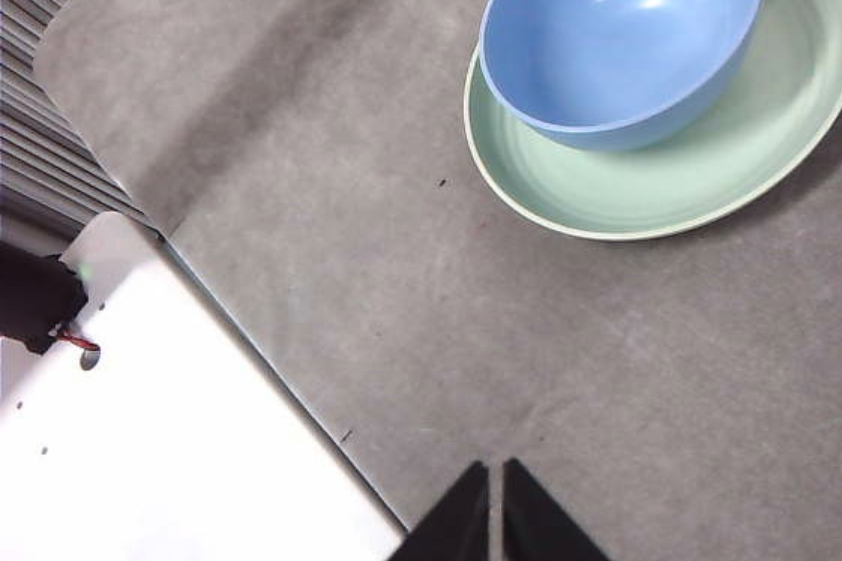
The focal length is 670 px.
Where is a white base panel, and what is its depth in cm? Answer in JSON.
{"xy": [165, 473], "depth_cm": 41.8}
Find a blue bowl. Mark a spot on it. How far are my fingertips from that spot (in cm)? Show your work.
Where the fingertips would meet: pixel (497, 482), depth ≈ 12.3 cm
Blue bowl: pixel (623, 41), depth ≈ 37.4 cm
Forward = object depth - fingertip depth = 37.4 - 12.3 = 25.1 cm
Right of the fingertips ≈ 7.1 cm
Down from the fingertips ≈ -18.4 cm
Total distance = √(forward² + right² + down²) = √(25.1² + 7.1² + (-18.4)²) = 31.9 cm
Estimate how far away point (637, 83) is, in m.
0.364
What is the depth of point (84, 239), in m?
0.519
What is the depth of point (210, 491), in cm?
40.0
